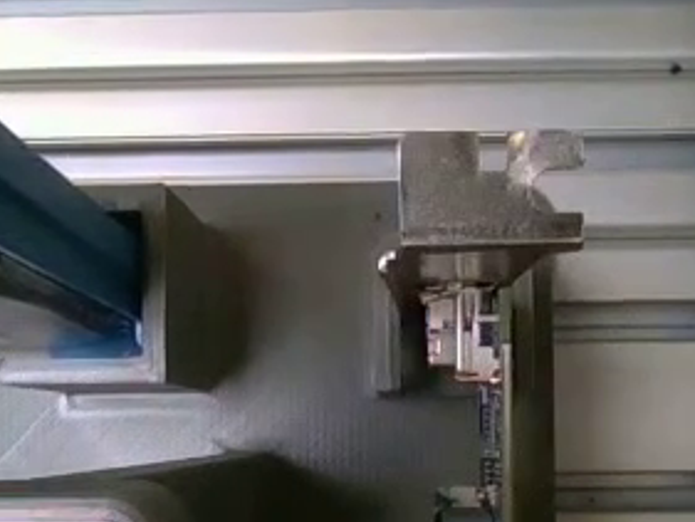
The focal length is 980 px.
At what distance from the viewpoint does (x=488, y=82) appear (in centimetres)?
23.7

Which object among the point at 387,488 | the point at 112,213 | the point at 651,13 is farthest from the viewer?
the point at 651,13

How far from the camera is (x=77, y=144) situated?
241 millimetres

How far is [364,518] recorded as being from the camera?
8.42 inches

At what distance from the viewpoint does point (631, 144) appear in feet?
0.76

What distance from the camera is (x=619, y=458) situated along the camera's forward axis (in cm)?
21.9

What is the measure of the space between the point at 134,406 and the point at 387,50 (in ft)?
0.34

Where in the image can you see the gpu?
(525, 513)

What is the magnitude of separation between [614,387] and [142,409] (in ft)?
0.36

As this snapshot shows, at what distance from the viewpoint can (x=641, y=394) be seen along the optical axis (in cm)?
22.2

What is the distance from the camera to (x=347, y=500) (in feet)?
0.70

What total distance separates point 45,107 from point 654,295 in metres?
0.15

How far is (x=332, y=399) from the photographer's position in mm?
219

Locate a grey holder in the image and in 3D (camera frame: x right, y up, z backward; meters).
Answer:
(288, 414), at (-0.013, -0.035, -0.219)

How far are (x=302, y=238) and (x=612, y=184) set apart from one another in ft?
0.24

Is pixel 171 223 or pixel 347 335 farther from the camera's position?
pixel 347 335

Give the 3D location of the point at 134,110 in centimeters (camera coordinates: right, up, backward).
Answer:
(-5.1, 3.5, -24.2)

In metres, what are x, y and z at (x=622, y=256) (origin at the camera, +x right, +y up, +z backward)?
(0.064, 0.001, -0.228)

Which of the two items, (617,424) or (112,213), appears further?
(617,424)
